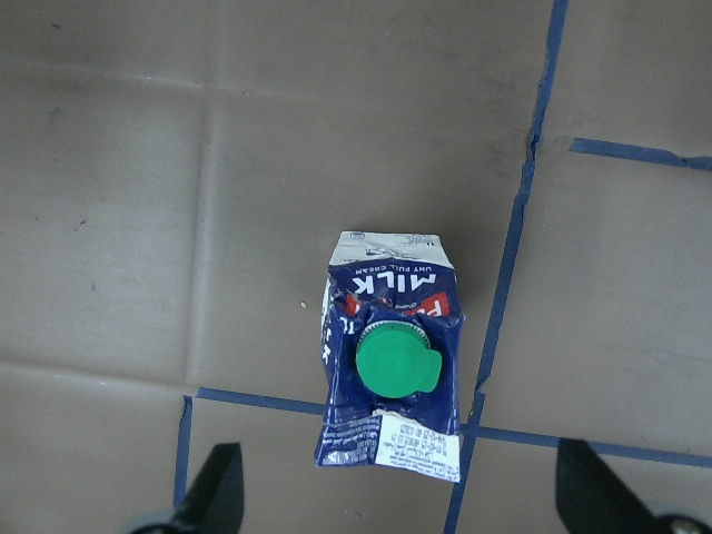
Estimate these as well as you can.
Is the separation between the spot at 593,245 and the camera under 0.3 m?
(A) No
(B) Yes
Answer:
A
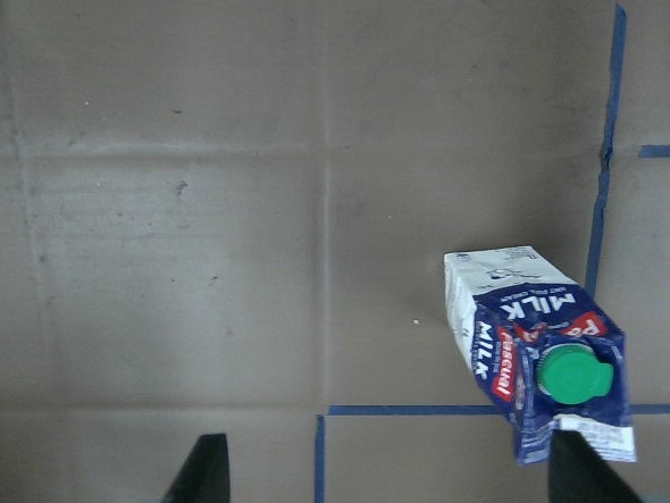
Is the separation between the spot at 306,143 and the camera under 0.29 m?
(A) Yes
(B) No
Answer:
B
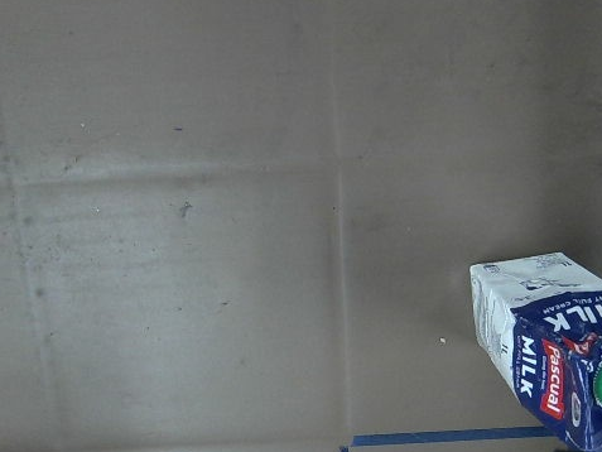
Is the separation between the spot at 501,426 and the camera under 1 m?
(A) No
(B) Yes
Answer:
B
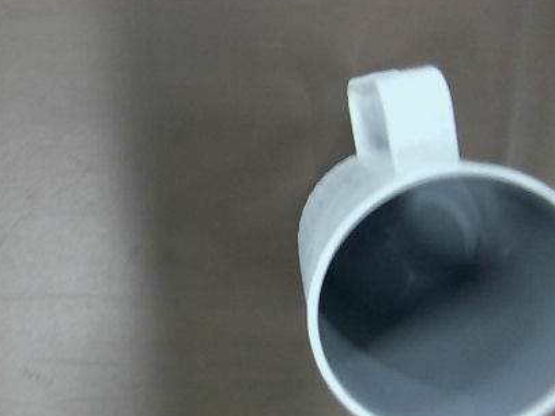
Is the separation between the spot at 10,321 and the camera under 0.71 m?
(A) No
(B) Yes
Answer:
B
